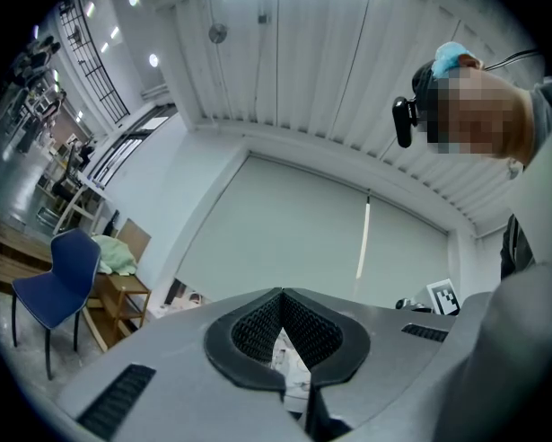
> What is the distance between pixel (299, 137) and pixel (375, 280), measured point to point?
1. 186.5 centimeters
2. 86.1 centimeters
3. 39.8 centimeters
1
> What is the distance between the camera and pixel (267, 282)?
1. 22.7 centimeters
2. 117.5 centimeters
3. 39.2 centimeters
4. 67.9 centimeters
2
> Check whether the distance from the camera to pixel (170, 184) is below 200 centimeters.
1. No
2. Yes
2
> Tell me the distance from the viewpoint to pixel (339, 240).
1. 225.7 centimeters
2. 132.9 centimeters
2
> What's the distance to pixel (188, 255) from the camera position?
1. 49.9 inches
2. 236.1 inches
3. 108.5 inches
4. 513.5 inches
1
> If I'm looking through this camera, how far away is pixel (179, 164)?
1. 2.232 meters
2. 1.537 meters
2
